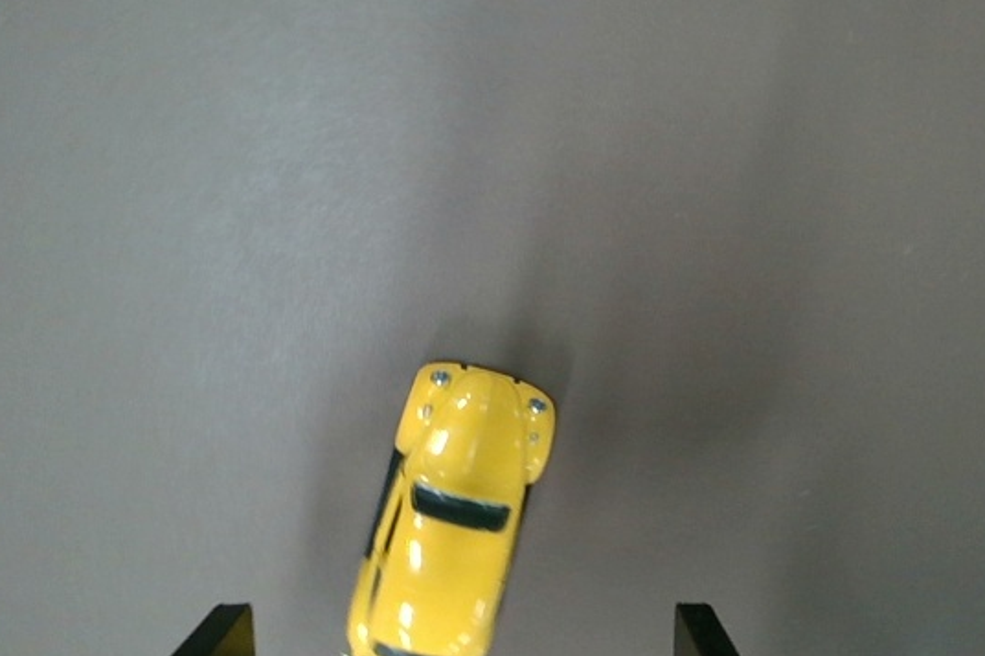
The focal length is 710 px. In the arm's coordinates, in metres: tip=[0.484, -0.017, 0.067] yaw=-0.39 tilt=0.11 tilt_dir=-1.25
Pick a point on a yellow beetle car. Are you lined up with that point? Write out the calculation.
Yellow beetle car: at (475, 436)
Going straight down, the gripper lands at: (465, 540)
Gap right in the image ≈ 0.003 m
Gap up in the image ≈ 0.028 m
Image right, in the arm's axes = (cos(yaw), sin(yaw)) = (cos(-0.39), sin(-0.39)) = (0.925, -0.380)
Image up, in the arm's axes = (-sin(yaw), cos(yaw)) = (0.380, 0.925)
Move = gap right × image right + gap up × image up = 0.003 × (0.925, -0.380) + 0.028 × (0.380, 0.925) = (0.013, 0.025) m
Target = tip + move = (0.484, -0.017) + (0.013, 0.025) = (0.497, 0.008) m
Length of the move = √(0.013² + 0.025²) = 0.028 m
Lined up (within 0.02 m)? 0.028 ≥ 0.02, so no
